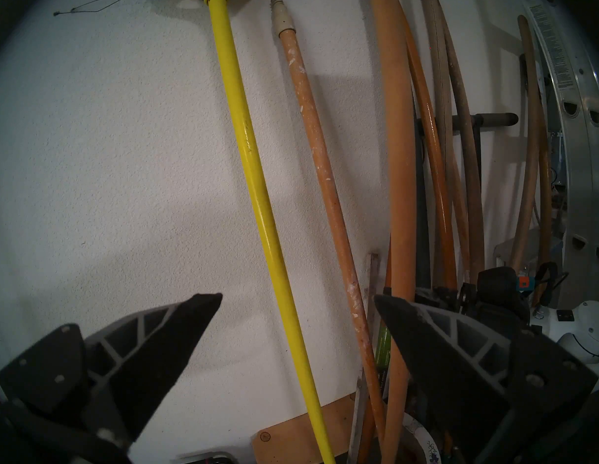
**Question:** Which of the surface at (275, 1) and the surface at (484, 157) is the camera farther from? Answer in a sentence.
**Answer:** Of the surface at (275, 1) and the surface at (484, 157), the one farther from the camera is the surface at (484, 157).

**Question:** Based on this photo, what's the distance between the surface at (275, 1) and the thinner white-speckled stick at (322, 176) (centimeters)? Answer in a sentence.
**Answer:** A straight line from the surface at (275, 1) to the thinner white-speckled stick at (322, 176) would be 29.4 cm long.

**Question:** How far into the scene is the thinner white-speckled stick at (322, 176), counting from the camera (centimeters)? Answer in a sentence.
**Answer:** The z-distance from the camera to the thinner white-speckled stick at (322, 176) is 34.9 cm.

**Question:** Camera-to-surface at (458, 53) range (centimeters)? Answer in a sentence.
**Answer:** The camera depth at the surface at (458, 53) is 47.6 cm.

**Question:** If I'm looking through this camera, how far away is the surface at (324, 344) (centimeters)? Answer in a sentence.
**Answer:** The surface at (324, 344) sits 55.5 cm from the camera.

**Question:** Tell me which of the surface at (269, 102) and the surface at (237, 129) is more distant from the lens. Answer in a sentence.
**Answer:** Out of the surface at (269, 102) and the surface at (237, 129), the one further from the camera is the surface at (269, 102).

